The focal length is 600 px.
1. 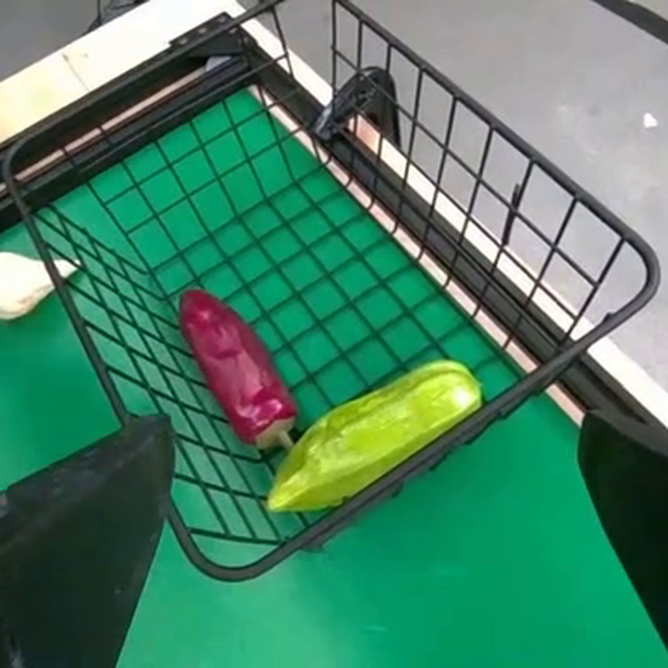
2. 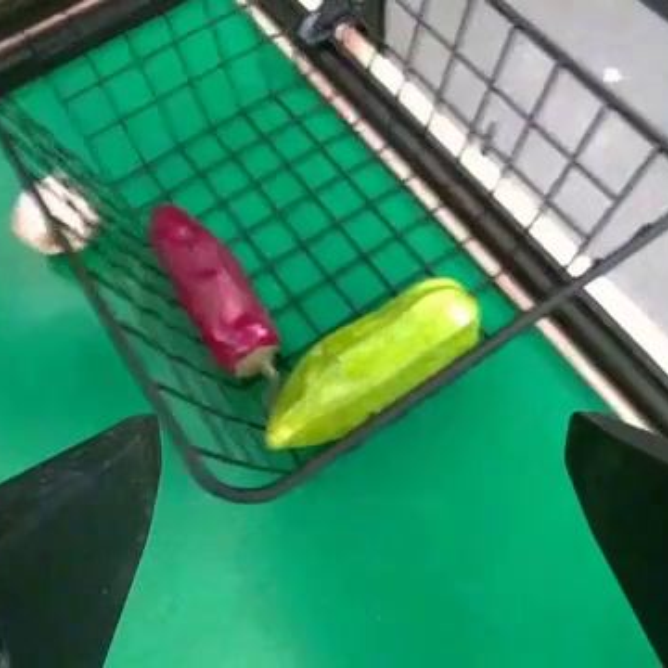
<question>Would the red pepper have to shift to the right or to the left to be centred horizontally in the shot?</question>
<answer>right</answer>
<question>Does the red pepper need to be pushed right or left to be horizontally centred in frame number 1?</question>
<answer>right</answer>
